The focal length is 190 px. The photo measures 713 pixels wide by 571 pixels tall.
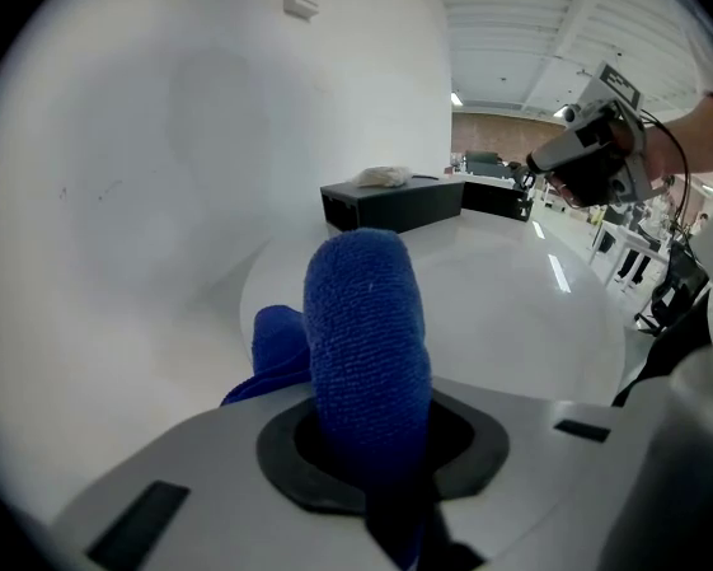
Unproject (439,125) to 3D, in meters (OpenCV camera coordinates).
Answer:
(0.631, -1.268, 1.156)

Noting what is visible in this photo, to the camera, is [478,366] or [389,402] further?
[478,366]

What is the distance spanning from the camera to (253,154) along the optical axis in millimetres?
325

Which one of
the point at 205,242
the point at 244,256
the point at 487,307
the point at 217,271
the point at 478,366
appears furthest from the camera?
the point at 244,256

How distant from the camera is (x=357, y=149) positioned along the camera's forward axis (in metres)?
0.572

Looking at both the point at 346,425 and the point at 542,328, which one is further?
the point at 542,328

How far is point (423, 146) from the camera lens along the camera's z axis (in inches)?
40.38

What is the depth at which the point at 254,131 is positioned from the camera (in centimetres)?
30.5

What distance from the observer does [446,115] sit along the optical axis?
126.5 centimetres

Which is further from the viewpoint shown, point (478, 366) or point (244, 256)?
point (244, 256)

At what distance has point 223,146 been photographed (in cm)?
27.1

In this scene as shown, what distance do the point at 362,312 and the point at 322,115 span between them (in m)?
0.591

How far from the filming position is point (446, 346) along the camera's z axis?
136 millimetres

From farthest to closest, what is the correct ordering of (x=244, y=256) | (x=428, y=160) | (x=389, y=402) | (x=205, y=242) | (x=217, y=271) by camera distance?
(x=428, y=160)
(x=244, y=256)
(x=217, y=271)
(x=205, y=242)
(x=389, y=402)

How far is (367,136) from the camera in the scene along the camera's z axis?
1.933ft

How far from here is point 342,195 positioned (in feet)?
0.893

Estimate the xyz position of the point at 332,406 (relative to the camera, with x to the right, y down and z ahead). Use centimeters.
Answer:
(-0.9, 4.4, 6.4)

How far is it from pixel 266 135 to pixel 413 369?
0.487 meters

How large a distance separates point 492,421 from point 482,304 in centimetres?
13.7

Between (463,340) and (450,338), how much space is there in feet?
0.034

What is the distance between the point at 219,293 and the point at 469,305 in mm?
425

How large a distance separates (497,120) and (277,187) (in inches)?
250.73

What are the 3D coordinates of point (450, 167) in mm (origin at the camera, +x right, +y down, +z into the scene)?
(1027, -1318, 1771)
